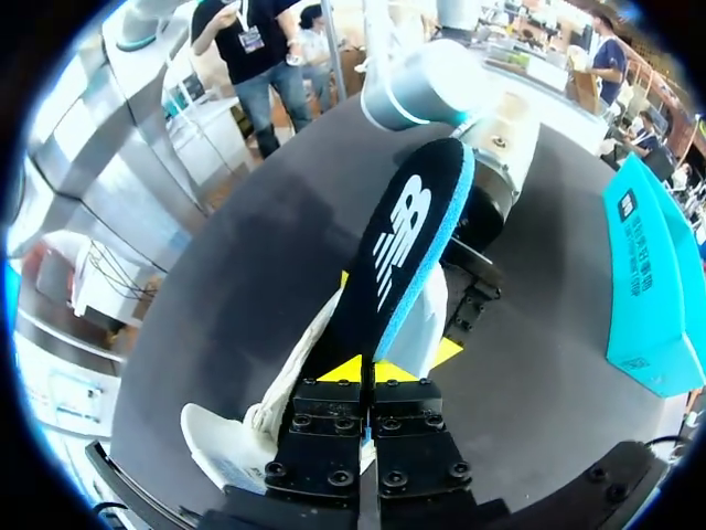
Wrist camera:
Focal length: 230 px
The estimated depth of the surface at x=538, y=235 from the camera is 25.7 centimetres.
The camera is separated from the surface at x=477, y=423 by 17.4 centimetres.
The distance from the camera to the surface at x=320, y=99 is 160.0 centimetres.
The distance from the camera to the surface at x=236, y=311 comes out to 24.7 centimetres.
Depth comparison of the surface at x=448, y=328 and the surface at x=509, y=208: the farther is the surface at x=448, y=328.
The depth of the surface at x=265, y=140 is 109.3 centimetres.
